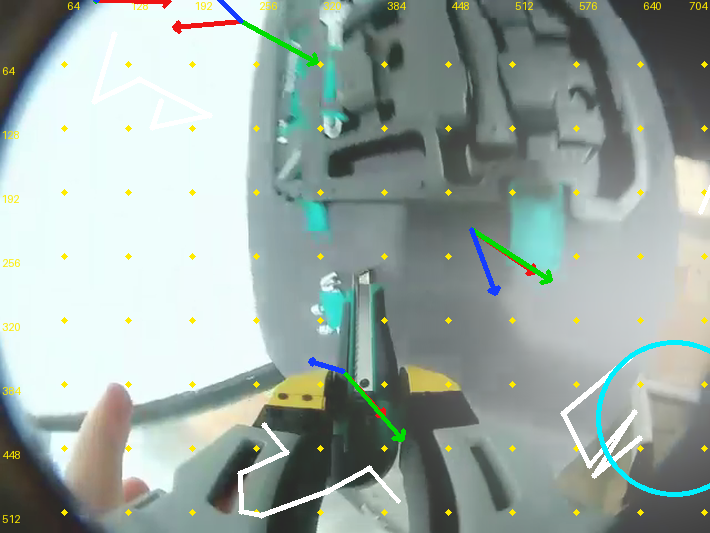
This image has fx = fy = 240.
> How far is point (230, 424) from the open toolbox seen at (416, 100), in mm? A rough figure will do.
about 739 millimetres
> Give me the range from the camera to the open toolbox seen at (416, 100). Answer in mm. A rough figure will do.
about 126 millimetres
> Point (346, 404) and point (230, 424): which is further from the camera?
point (230, 424)
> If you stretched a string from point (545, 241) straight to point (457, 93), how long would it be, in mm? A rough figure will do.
about 105 millimetres
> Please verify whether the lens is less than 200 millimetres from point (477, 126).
yep
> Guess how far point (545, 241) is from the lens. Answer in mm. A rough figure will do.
about 110 millimetres
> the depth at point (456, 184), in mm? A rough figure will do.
about 124 millimetres
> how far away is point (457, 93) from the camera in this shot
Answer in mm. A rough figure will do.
about 105 millimetres
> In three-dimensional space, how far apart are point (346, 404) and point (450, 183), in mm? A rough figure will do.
about 131 millimetres
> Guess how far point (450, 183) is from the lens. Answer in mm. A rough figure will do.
about 126 millimetres
